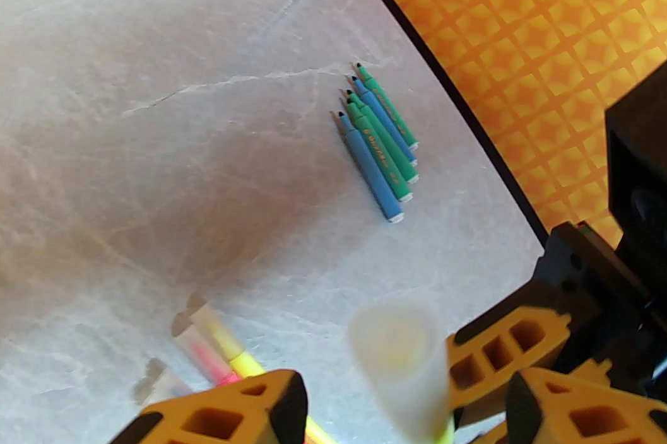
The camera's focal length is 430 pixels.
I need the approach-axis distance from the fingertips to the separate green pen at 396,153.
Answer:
about 348 millimeters
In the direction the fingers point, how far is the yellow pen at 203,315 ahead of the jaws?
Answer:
about 101 millimeters
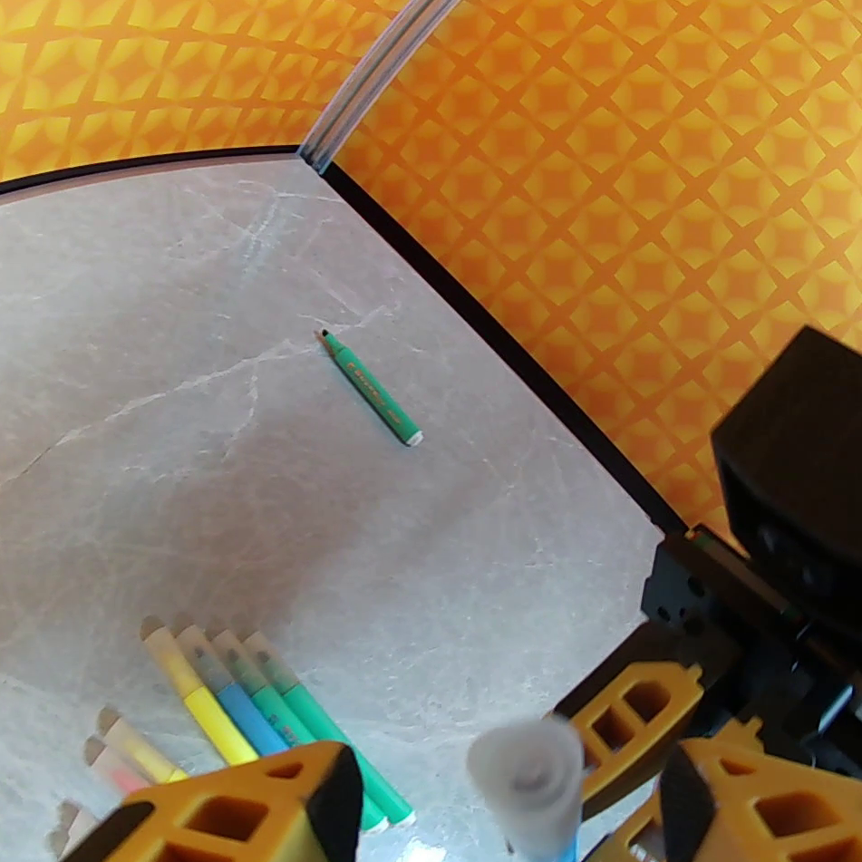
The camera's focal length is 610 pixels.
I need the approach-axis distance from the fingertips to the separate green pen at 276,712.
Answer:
about 129 millimeters
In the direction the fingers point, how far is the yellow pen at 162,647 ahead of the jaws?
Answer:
about 131 millimeters
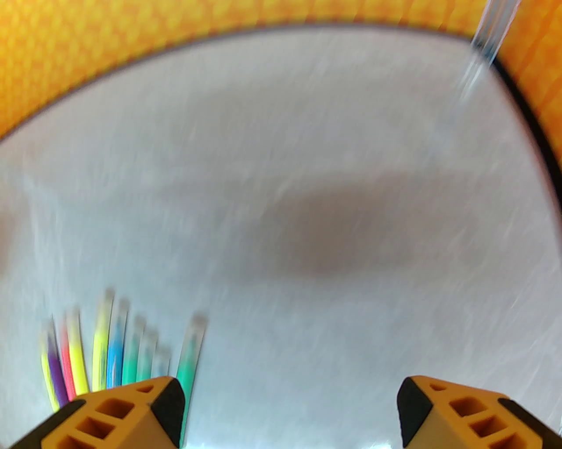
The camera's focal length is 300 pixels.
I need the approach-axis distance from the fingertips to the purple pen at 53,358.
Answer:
about 88 millimeters
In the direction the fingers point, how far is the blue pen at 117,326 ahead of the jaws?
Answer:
about 120 millimeters
